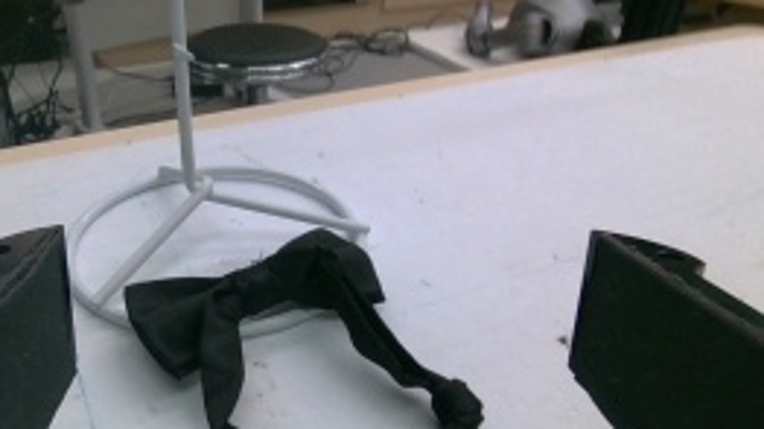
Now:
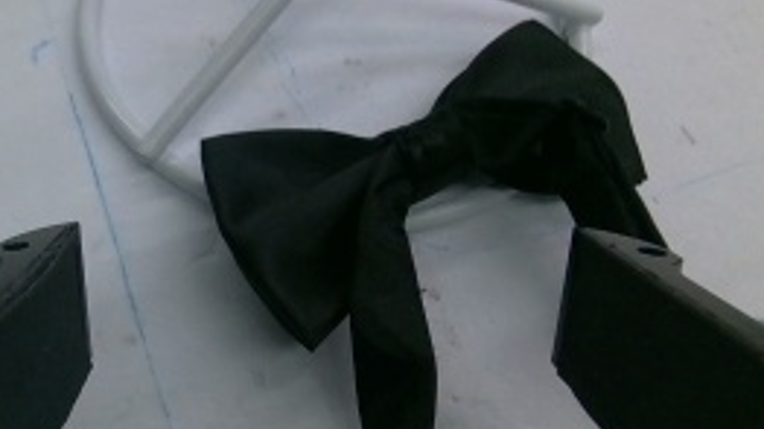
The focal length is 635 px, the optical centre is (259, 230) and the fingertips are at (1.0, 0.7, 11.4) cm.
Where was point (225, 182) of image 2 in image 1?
[136, 302]
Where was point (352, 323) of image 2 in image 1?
[199, 359]
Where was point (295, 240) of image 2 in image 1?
[173, 325]
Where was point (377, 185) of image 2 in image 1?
[214, 294]
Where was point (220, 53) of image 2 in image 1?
[139, 250]
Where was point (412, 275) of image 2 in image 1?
[235, 337]
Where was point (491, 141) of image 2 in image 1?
[286, 278]
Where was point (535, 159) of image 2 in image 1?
[313, 287]
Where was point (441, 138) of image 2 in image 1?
[258, 277]
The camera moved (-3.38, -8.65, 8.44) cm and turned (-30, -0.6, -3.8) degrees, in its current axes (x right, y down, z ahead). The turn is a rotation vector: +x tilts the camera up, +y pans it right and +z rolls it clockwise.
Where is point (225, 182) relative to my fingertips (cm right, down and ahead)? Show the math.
Same point in image 1: (136, 302)
Lens distortion: small
Without the rotation = (136, 302) rotated by (30, 0.6, 3.8) degrees = (140, -55)
Shift in y = -55 - 182 = -237 px
Pixels from centre = -55 - 230 = -285 px
Depth = (focal length * move down - pixels from centre * move ahead) / shift = (635 * (-8.65) - (-285) * 8.44) / (-237) = (-5492.75 - (-2405.4)) / (-237) = -3087.35 / (-237) = 13.0 cm
Right of the camera = (x - centre x) * depth / focal length = (225 - 259) * 13.0 / 635 = -0.7 cm
Down from the camera = (y - centre y) * depth / focal length = (182 - 230) * 13.0 / 635 = -1.0 cm
Offset = (right, down, depth) - fingertips = (-0.7, -1.0, 13.0) - (1.0, 0.7, 11.4) = (-1.7, -1.7, 1.6) cm
Is that point where the fingertips would close? no
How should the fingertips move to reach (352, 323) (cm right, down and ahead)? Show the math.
Same point in image 1: (199, 359)
Lens distortion: small
Without the rotation = (199, 359) rotated by (30, 0.6, 3.8) degrees = (207, 13)
Shift in y = 13 - 323 = -310 px
Pixels from centre = 13 - 230 = -217 px
Depth = (focal length * move down - pixels from centre * move ahead) / shift = (635 * (-8.65) - (-217) * 8.44) / (-310) = (-5492.75 - (-1831.48)) / (-310) = -3661.27 / (-310) = 11.8 cm
Right of the camera = (x - centre x) * depth / focal length = (352 - 259) * 11.8 / 635 = 1.7 cm
Down from the camera = (y - centre y) * depth / focal length = (323 - 230) * 11.8 / 635 = 1.7 cm
Offset = (right, down, depth) - fingertips = (1.7, 1.7, 11.8) - (1.0, 0.7, 11.4) = (0.7, 1.0, 0.4) cm
Is that point where the fingertips would close? maybe
